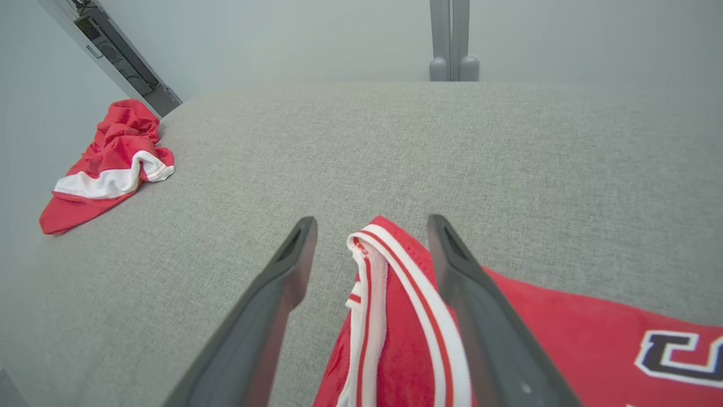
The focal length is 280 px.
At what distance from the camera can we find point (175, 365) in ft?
0.674

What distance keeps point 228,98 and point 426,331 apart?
47.8 cm

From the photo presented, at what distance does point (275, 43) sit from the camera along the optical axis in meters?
0.729

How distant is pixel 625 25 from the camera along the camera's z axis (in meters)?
0.448

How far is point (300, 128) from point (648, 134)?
33.2 centimetres

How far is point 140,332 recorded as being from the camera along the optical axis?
232 mm

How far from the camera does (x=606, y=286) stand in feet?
0.522

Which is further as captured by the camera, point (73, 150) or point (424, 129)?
point (73, 150)

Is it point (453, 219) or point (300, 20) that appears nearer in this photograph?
point (453, 219)

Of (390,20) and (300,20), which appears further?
(300,20)

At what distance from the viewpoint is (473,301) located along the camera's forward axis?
7.1cm

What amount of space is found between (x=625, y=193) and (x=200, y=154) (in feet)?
1.431

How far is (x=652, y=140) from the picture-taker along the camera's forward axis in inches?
8.38

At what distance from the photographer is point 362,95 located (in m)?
0.360

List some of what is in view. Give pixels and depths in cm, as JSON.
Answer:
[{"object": "crumpled garment", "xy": [107, 164], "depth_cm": 34.1}]

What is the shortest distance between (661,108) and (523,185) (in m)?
0.160

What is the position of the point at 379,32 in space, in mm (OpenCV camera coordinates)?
(44, -376, 613)

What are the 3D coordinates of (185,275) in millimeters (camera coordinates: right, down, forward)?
(-158, 67, 249)
